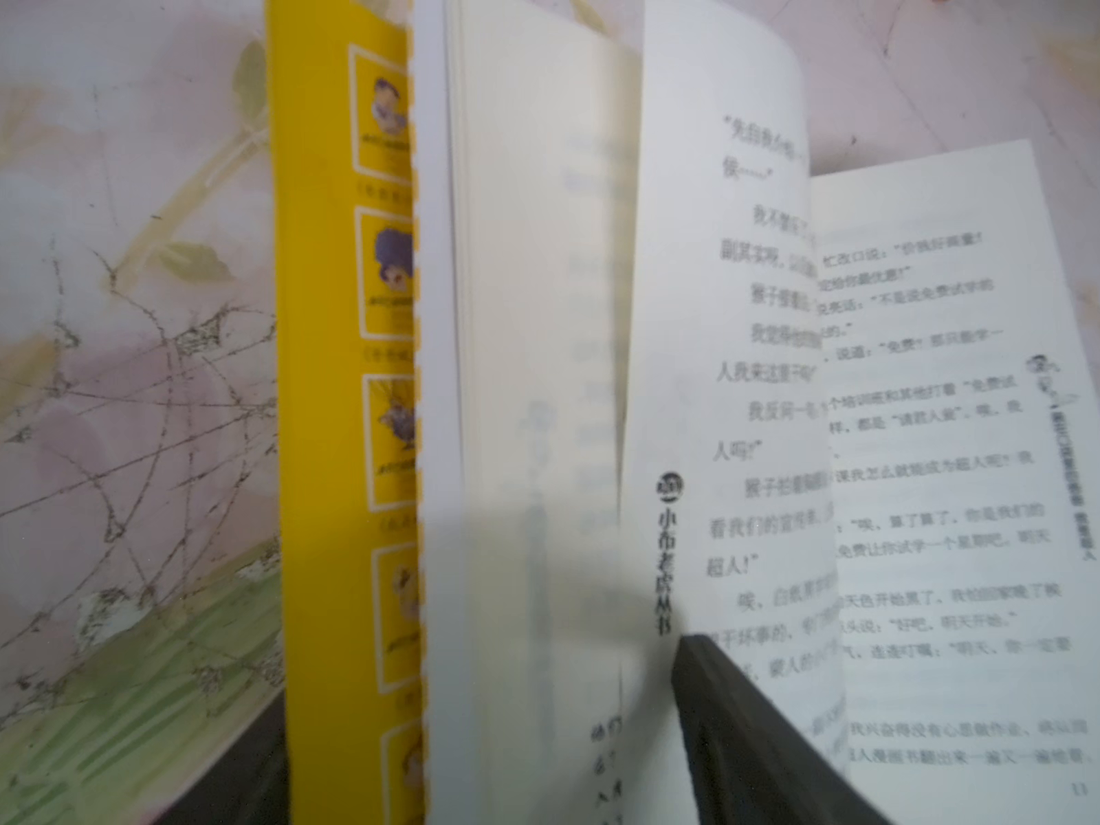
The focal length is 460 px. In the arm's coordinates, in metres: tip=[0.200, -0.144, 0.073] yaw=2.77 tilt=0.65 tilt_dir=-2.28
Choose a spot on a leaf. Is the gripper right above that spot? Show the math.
Leaf: pixel (247, 78)
Going straight down, the gripper lands at: (474, 591)
Offset right in the picture ≈ -0.076 m
Offset up in the picture ≈ 0.156 m
Picture right, in the arm's axes = (cos(yaw), sin(yaw)) = (cos(2.77), sin(2.77)) = (-0.932, 0.363)
Picture up, in the arm's axes = (-sin(yaw), cos(yaw)) = (-0.363, -0.932)
Move = offset right * picture right + offset up * picture up = -0.076 * (-0.932, 0.363) + 0.156 * (-0.363, -0.932) = (0.014, -0.173) m
Goal = tip + move = (0.200, -0.144) + (0.014, -0.173) = (0.214, -0.317) m
Distance to move = sqrt(0.014^2 + (-0.173)^2) = 0.174 m
Lined up (within 0.02 m)? 0.174 >= 0.02, so no
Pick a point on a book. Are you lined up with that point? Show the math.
Book: pixel (761, 425)
Going straight down, the gripper lands at: (474, 591)
Offset right in the picture ≈ 0.053 m
Offset up in the picture ≈ 0.046 m
Picture right, in the arm's axes = (cos(yaw), sin(yaw)) = (cos(2.77), sin(2.77)) = (-0.932, 0.363)
Picture up, in the arm's axes = (-sin(yaw), cos(yaw)) = (-0.363, -0.932)
Move = offset right * picture right + offset up * picture up = 0.053 * (-0.932, 0.363) + 0.046 * (-0.363, -0.932) = (-0.066, -0.024) m
Goal = tip + move = (0.200, -0.144) + (-0.066, -0.024) = (0.134, -0.168) m
Distance to move = sqrt((-0.066)^2 + (-0.024)^2) = 0.070 m
Lined up (within 0.02 m)? 0.070 >= 0.02, so no
